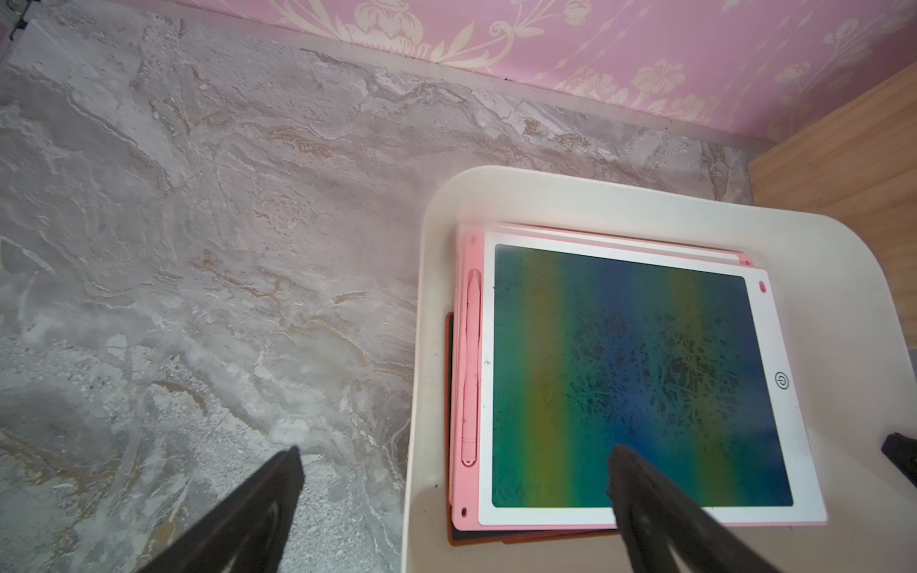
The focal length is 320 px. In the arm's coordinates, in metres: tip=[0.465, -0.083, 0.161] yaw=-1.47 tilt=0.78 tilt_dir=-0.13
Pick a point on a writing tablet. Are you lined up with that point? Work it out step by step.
Writing tablet: pixel (634, 377)
Where the gripper would land, going straight down: (410, 414)
Error right in the image ≈ 0.176 m
Error up in the image ≈ 0.023 m
Image right, in the arm's axes = (cos(yaw), sin(yaw)) = (cos(-1.47), sin(-1.47)) = (0.101, -0.995)
Image up, in the arm's axes = (-sin(yaw), cos(yaw)) = (0.995, 0.101)
Move = error right × image right + error up × image up = 0.176 × (0.101, -0.995) + 0.023 × (0.995, 0.101) = (0.041, -0.173) m
Goal = tip + move = (0.465, -0.083) + (0.041, -0.173) = (0.506, -0.256) m
Distance to move = √(0.041² + (-0.173)²) = 0.178 m
Lined up (within 0.02 m)? 0.178 ≥ 0.02, so no
